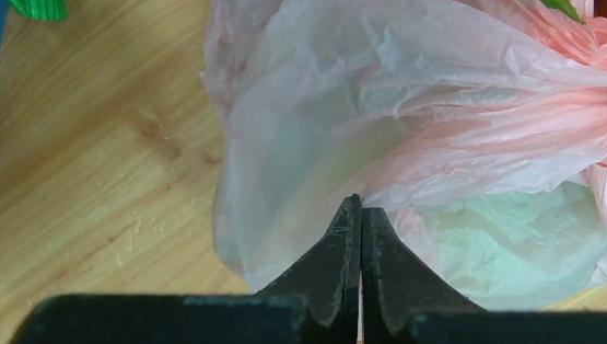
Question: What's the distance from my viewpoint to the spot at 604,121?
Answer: 0.126 m

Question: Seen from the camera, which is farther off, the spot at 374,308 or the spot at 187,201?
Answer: The spot at 187,201

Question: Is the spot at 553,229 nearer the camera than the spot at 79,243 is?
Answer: Yes

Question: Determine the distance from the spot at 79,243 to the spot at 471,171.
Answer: 0.249 m

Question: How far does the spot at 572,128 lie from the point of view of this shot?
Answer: 0.128 m

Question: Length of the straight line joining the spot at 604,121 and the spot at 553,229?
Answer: 0.063 m

